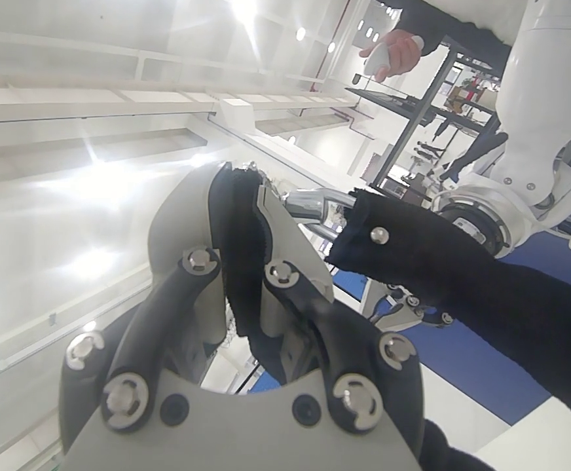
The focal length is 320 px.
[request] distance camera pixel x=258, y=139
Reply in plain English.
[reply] Its depth is about 19 ft.
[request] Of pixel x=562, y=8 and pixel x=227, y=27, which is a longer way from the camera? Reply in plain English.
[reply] That's pixel x=227, y=27.
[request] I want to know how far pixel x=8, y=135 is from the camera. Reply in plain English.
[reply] Somewhere near 11 ft.
